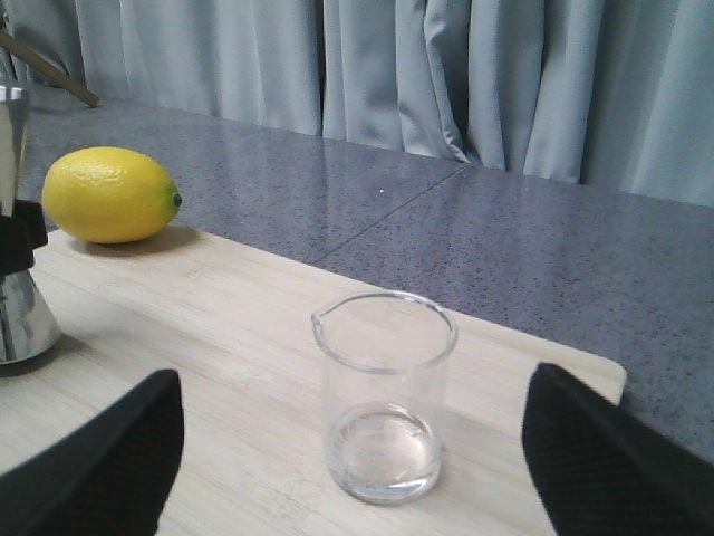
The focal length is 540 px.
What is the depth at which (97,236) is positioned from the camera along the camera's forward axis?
350 mm

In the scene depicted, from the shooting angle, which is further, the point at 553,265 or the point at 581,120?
the point at 581,120

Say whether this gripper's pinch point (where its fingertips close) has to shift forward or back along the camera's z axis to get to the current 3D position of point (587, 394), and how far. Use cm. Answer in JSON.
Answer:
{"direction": "back", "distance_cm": 1.9}

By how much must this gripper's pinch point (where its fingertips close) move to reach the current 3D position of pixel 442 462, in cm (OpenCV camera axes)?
(3.0, 4.6, 9.0)

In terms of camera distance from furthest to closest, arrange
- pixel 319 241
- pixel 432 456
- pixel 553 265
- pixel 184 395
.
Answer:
1. pixel 319 241
2. pixel 553 265
3. pixel 184 395
4. pixel 432 456

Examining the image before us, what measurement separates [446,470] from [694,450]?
119 mm

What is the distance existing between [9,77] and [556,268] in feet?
3.624

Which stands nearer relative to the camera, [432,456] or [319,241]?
[432,456]

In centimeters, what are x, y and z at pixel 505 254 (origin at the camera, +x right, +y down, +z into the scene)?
(10.9, -0.1, 41.2)

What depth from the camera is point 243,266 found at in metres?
0.348

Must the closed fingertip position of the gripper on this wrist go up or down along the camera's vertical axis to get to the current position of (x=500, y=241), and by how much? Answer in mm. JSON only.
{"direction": "up", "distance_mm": 43}

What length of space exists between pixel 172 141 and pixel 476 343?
53.3 centimetres

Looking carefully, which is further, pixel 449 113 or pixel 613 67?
pixel 449 113

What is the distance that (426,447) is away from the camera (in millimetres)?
195

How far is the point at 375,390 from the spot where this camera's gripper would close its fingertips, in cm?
5.2

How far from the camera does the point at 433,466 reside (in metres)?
0.201

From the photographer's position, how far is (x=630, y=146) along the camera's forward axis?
1.766ft

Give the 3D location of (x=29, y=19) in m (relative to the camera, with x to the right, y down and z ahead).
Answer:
(-0.558, -0.398, 0.926)

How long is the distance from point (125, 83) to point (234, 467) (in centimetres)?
82.9

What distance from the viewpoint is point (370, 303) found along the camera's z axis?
20.2 centimetres

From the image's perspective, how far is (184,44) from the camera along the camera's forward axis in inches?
30.68

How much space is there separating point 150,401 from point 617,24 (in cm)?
54.4

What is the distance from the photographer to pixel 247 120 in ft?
2.581

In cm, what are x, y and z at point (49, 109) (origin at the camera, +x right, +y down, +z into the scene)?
(-45.9, -21.5, 81.3)

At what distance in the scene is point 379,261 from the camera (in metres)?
0.398

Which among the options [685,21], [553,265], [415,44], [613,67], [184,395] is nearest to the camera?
[184,395]

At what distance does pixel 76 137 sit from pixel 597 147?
606mm
